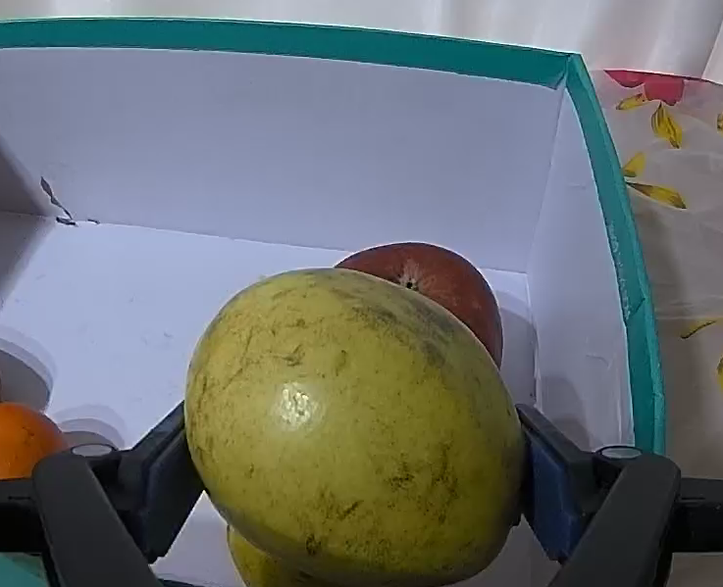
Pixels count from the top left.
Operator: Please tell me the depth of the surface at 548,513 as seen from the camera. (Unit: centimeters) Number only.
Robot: 10.2
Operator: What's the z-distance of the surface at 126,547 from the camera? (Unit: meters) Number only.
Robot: 0.072
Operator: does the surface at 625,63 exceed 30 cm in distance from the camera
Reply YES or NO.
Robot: YES
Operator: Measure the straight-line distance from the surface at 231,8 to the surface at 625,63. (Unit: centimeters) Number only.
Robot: 25.5
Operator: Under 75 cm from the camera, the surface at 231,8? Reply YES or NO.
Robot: YES
